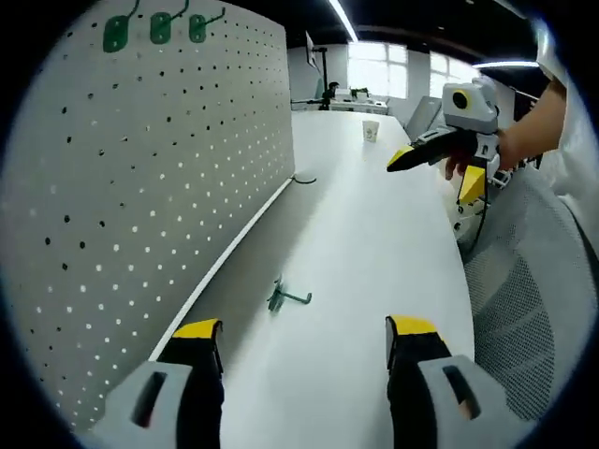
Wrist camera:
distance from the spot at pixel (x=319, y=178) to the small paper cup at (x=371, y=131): 0.423m.
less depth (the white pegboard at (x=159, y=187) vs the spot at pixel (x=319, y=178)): The white pegboard at (x=159, y=187).
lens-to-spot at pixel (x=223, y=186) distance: 0.245m.
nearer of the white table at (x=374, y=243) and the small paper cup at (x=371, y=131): The white table.
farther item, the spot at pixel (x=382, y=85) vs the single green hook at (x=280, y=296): The spot at pixel (x=382, y=85).
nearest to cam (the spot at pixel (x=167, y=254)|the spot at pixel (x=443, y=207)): The spot at pixel (x=167, y=254).
